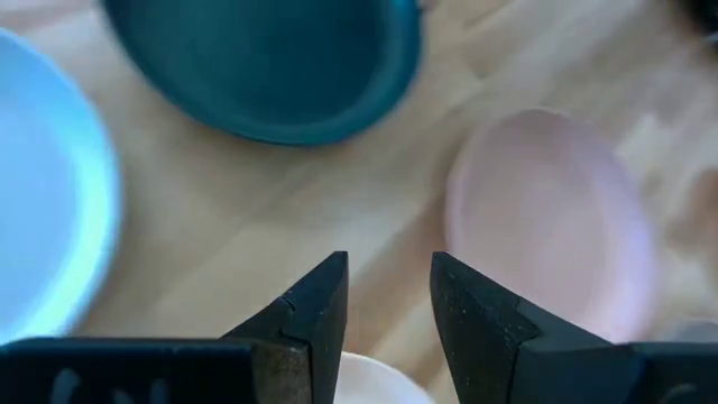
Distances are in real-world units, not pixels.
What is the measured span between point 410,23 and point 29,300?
27.7cm

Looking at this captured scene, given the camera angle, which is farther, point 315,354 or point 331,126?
point 331,126

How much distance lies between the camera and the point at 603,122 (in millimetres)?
353

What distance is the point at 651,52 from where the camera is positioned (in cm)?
40.8

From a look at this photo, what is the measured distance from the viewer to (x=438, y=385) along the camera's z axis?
0.24m

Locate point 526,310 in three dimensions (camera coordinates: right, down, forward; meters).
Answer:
(0.032, 0.020, 0.069)

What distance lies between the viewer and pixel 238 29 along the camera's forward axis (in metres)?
0.23

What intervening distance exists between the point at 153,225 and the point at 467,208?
0.21m

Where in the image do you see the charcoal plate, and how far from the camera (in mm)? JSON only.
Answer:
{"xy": [270, 61], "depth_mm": 237}

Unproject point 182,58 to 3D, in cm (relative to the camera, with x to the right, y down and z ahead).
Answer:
(-10.6, -8.6, 21.2)

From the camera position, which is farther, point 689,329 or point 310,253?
point 689,329

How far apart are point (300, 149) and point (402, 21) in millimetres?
122

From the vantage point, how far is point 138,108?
210mm

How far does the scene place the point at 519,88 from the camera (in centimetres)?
32.4

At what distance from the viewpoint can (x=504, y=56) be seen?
0.33m

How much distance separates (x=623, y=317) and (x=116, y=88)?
0.39m

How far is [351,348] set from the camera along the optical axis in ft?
0.73

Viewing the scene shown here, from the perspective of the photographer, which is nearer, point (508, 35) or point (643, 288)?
point (643, 288)
